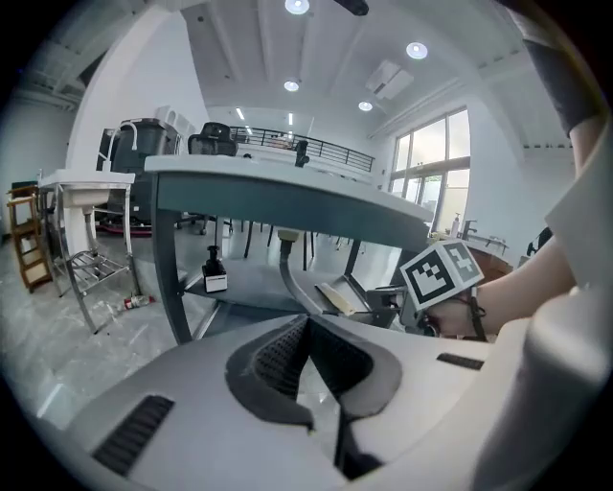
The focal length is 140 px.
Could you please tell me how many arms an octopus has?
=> Eight arms.
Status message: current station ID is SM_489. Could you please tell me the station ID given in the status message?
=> The station ID is SM_489.
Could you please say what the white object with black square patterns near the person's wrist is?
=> It appears to be a cube with printed fiducial markers on its faces.
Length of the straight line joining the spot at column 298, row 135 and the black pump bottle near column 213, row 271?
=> about 698.6cm
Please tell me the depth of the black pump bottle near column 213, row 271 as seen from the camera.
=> about 38.8cm
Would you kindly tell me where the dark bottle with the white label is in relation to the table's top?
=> The dark bottle is under the table's top, on the lower shelf.
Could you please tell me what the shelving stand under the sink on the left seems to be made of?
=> It seems to be made of metal.
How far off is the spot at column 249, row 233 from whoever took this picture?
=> about 96.5cm
